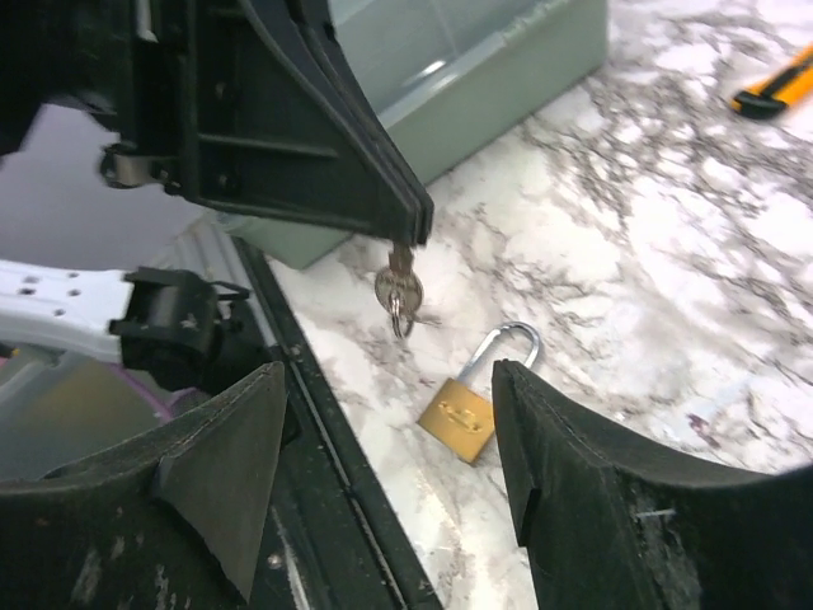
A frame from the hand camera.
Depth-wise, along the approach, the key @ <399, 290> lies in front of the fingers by 3.6 centimetres.
